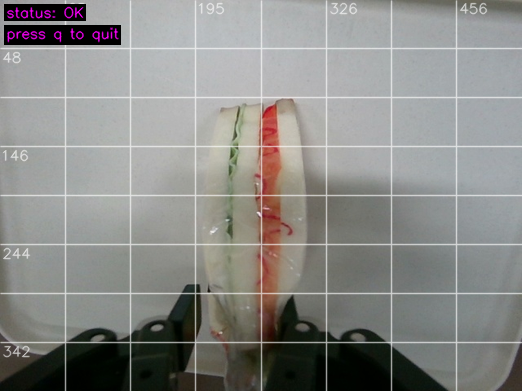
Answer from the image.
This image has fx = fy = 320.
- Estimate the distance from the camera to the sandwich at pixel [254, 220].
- approx. 0.15 metres
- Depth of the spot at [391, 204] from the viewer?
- approx. 0.21 metres
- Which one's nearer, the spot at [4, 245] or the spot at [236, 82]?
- the spot at [236, 82]
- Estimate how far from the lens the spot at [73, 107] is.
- approx. 0.20 metres
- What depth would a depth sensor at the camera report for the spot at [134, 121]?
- approx. 0.20 metres
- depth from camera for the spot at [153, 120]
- approx. 0.20 metres
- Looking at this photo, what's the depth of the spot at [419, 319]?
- approx. 0.23 metres
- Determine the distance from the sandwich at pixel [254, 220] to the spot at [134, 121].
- approx. 0.11 metres
